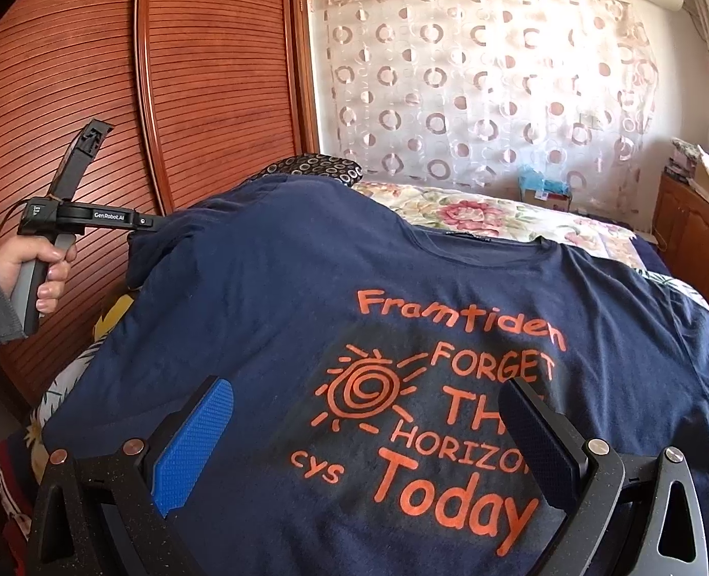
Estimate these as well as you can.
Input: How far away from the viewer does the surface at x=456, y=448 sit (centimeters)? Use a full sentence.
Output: The surface at x=456, y=448 sits 15.6 centimeters from the camera.
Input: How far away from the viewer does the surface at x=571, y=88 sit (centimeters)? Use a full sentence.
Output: The surface at x=571, y=88 sits 130.0 centimeters from the camera.
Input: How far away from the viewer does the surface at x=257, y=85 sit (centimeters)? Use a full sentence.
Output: The surface at x=257, y=85 sits 103.9 centimeters from the camera.
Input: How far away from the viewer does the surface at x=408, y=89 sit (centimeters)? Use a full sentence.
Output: The surface at x=408, y=89 sits 180.6 centimeters from the camera.
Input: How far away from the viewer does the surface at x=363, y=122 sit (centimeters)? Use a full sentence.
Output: The surface at x=363, y=122 sits 208.1 centimeters from the camera.
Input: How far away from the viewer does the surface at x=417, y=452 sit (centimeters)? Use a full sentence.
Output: The surface at x=417, y=452 sits 15.8 centimeters from the camera.
